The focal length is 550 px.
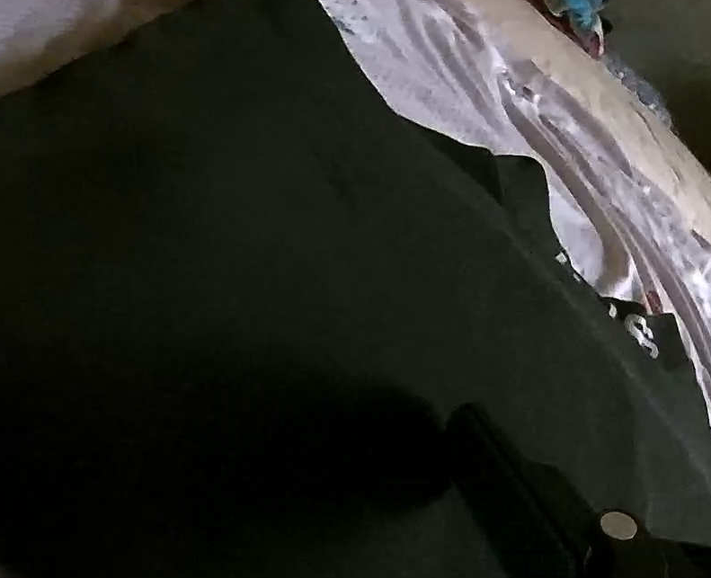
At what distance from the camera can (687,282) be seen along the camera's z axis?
1.465 ft

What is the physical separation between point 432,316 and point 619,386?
0.094 meters

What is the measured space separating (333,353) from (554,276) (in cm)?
12.6

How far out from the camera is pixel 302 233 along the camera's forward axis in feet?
0.441

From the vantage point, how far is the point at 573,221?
33.2 centimetres

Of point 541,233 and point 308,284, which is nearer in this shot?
point 308,284

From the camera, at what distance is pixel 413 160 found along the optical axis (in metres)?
0.190

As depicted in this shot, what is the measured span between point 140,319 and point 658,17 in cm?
201.9

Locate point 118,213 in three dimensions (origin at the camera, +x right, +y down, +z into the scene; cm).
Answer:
(-4.9, -1.6, 10.7)

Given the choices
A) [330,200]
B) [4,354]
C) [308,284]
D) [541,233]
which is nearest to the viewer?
[4,354]

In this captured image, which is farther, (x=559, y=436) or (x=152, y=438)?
(x=559, y=436)

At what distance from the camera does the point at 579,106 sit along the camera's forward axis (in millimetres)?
558

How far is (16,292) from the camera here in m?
0.085

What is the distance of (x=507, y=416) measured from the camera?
0.472ft

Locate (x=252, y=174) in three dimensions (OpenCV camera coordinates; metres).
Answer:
(-0.026, -0.029, 0.137)

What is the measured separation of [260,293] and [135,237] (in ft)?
0.095

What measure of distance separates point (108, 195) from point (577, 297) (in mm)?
181

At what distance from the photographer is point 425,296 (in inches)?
5.88

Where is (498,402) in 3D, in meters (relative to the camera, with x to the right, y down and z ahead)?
(0.040, 0.030, 0.145)

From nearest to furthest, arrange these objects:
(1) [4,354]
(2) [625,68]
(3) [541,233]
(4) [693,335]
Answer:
(1) [4,354], (3) [541,233], (4) [693,335], (2) [625,68]

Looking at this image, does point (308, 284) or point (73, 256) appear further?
point (308, 284)

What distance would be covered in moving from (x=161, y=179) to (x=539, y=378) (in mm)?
121

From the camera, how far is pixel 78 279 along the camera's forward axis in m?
0.094
